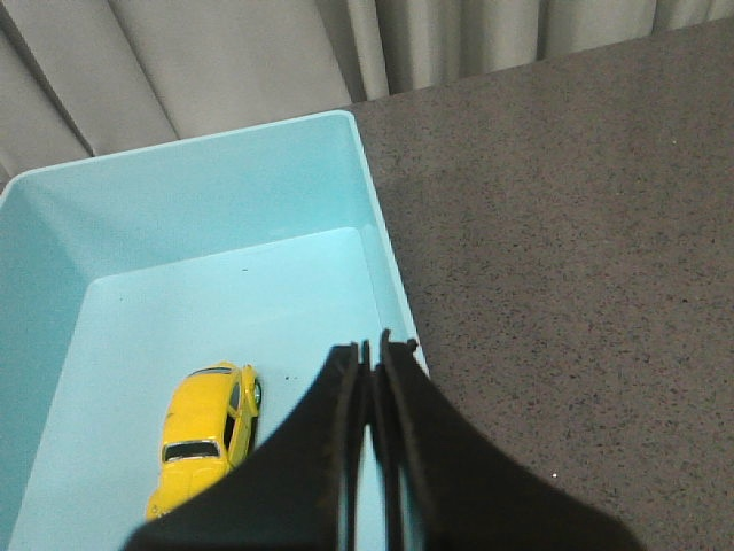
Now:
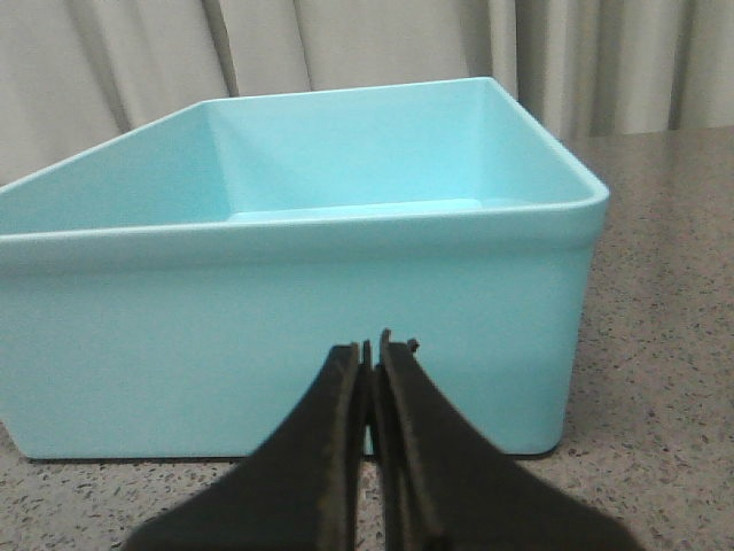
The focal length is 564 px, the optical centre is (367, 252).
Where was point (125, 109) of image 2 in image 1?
out of view
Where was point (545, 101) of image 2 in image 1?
[410, 45]
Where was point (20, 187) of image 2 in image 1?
out of view
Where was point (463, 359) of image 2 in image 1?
out of view
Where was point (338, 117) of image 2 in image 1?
[184, 171]
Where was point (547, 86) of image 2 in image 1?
[411, 29]
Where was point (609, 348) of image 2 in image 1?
hidden
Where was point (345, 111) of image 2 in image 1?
[191, 164]
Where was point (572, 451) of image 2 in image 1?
out of view
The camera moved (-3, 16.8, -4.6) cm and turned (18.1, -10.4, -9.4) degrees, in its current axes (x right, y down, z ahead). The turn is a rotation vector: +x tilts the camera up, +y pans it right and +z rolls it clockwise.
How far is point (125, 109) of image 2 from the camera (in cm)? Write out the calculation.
In image 1: out of view, so can't triangulate
Estimated depth ≈ 67.2 cm
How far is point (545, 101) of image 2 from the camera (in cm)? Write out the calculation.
In image 1: (410, 45)
Lens distortion: small
Without the rotation = (410, 45) rotated by (-18.1, 10.4, 9.4) degrees = (529, 246)
Parallax in y = 246 - 101 = 145 px
Pixels from centre = 246 - 252 = -6 px
Depth = (focal length × move down - pixels from centre × move ahead) / parallax = (564 × 16.8 - (-6) × (-4.6)) / 145 = (9475.2 - 27.6) / 145 = 9447.6 / 145 = 65.2 cm
